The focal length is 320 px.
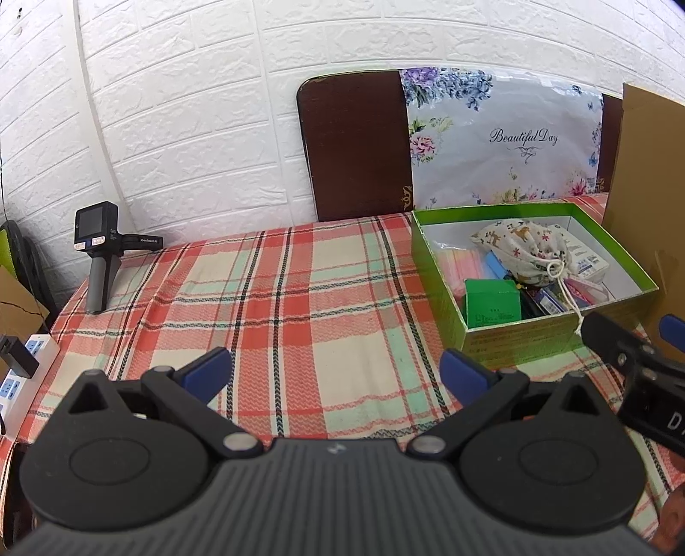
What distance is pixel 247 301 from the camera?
403 mm

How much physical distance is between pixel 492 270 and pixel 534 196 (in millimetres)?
350

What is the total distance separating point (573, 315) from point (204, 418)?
297mm

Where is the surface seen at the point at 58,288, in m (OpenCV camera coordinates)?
(-0.716, 0.035, 0.601)

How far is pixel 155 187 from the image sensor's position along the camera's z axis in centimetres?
50.8

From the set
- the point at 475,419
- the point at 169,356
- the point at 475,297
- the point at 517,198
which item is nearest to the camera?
the point at 475,419

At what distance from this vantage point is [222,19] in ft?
1.164

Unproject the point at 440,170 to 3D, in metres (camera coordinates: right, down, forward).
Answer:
(0.185, -0.182, 0.514)

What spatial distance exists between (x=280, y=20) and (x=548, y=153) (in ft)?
1.784

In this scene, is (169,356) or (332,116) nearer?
(169,356)

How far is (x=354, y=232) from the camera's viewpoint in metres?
0.514

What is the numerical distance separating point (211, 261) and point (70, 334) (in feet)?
0.904

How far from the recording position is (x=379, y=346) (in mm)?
318

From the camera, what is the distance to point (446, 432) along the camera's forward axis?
0.064 metres

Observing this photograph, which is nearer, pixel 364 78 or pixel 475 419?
pixel 475 419

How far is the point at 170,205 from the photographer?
53.3 centimetres

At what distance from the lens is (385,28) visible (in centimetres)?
38.9

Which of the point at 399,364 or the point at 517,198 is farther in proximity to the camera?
the point at 517,198

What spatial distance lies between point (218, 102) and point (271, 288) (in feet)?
1.036

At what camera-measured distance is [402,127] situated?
46.9 cm

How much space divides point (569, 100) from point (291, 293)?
2.085 ft

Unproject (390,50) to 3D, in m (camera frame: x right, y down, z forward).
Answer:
(0.091, -0.359, 0.411)

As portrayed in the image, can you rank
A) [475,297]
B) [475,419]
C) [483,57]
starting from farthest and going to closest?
1. [483,57]
2. [475,297]
3. [475,419]
